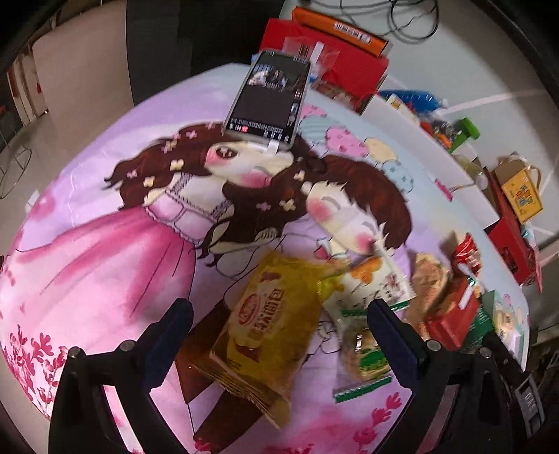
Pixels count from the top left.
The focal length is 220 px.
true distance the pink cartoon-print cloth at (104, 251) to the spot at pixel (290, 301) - 14.8 centimetres
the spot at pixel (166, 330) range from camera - 7.6 centimetres
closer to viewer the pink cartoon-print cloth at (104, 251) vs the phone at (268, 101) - the pink cartoon-print cloth
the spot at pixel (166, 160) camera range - 17.3 centimetres
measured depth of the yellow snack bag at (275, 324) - 10.3 centimetres
